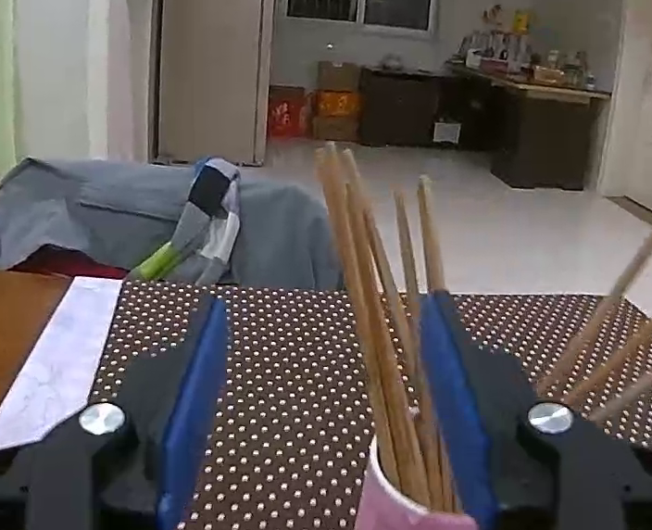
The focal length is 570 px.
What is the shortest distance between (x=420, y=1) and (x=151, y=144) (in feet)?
7.96

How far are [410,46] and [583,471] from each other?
180.71 inches

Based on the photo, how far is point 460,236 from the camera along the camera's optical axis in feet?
8.64

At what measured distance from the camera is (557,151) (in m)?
3.38

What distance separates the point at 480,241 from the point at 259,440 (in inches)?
92.49

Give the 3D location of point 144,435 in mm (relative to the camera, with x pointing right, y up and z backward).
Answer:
(-28, -27, -83)

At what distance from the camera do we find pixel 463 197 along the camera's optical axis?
10.368ft

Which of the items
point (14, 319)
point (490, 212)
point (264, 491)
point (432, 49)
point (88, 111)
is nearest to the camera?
point (264, 491)

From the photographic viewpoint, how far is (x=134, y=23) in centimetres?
243.0

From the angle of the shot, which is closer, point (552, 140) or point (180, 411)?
point (180, 411)

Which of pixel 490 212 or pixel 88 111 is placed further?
pixel 490 212

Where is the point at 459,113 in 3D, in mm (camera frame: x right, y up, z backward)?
(1035, 1141, -4181)

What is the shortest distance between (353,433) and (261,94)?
3.17 m

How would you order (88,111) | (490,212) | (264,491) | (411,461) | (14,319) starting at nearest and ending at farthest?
(411,461) < (264,491) < (14,319) < (88,111) < (490,212)

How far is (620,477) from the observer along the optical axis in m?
0.07

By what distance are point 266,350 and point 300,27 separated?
4149 mm

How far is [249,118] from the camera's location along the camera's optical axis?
3379mm

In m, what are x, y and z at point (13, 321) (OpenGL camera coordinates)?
(-0.287, -0.063, -0.472)

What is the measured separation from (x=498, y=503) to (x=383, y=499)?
165mm

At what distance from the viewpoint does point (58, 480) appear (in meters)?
0.07

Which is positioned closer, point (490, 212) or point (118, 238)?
point (118, 238)

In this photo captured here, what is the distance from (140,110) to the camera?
2810mm

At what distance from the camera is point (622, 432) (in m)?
0.41
